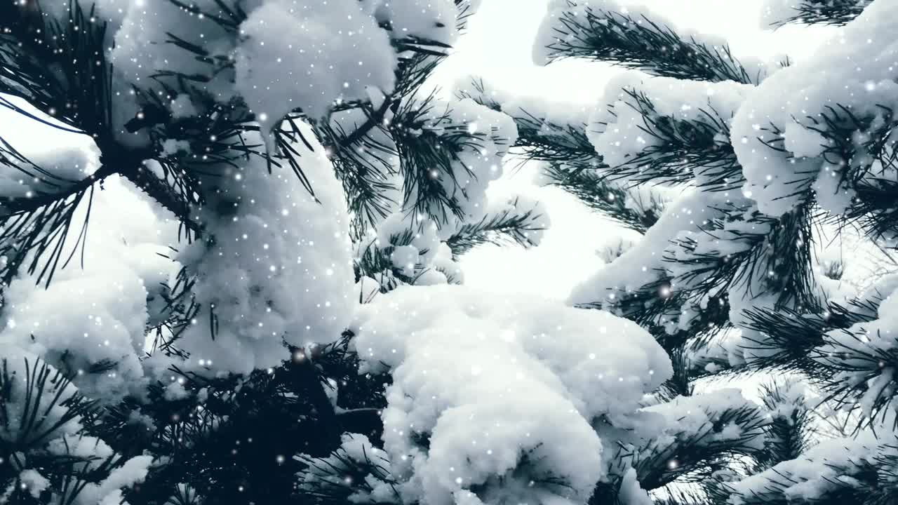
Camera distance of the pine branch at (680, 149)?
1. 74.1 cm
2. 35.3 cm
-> 1
